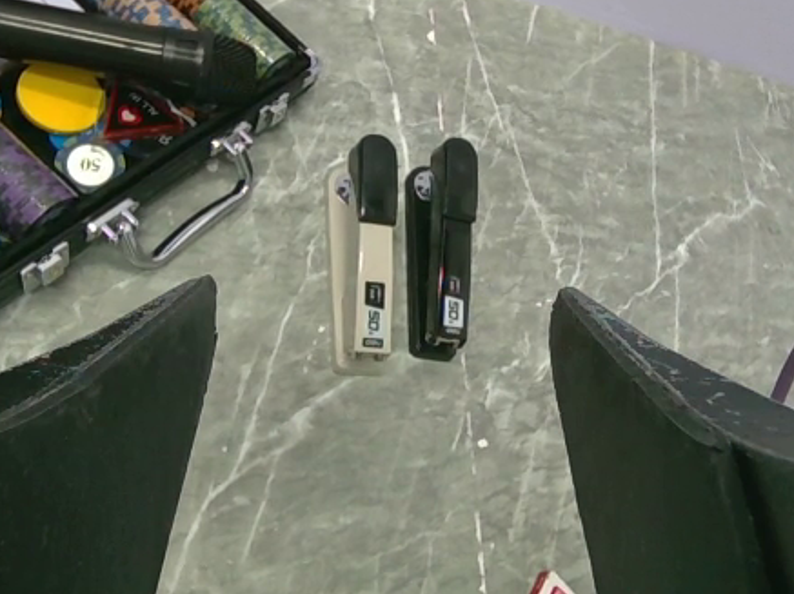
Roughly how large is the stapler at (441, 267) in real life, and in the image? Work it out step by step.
Real size ≈ 14.8 cm
Opposite edges: (441, 146), (441, 360)
Apparent size = 360 - 146 = 214 px
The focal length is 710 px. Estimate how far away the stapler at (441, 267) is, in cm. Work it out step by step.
Depth = focal length * real size / apparent size = 710 * 14.8 / 214 = 49.1 cm
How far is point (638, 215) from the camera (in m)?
0.632
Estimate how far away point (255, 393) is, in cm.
41.9
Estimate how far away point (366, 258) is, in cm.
44.1
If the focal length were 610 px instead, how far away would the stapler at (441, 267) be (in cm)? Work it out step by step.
Depth = focal length * real size / apparent size = 610 * 14.8 / 214 = 42.2 cm
